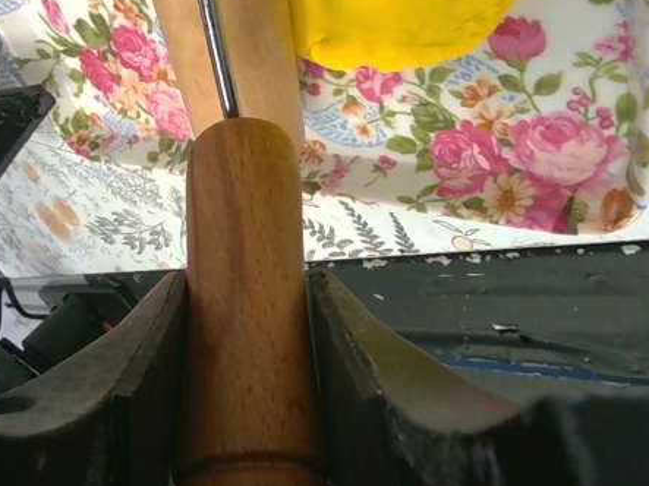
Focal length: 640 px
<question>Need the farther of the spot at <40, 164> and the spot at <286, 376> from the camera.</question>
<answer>My answer is the spot at <40, 164>.</answer>
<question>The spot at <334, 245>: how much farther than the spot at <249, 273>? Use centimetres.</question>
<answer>17.3 cm farther.</answer>
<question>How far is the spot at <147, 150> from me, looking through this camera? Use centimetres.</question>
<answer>Maybe 32.5 cm.</answer>
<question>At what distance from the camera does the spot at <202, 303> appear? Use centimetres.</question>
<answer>It's about 12.4 cm away.</answer>
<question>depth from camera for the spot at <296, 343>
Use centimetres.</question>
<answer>Its depth is about 11.9 cm.</answer>
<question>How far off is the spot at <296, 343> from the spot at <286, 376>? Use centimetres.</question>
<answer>My estimate is 0.8 cm.</answer>
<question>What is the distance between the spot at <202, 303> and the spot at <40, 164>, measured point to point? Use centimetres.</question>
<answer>They're about 36.2 cm apart.</answer>
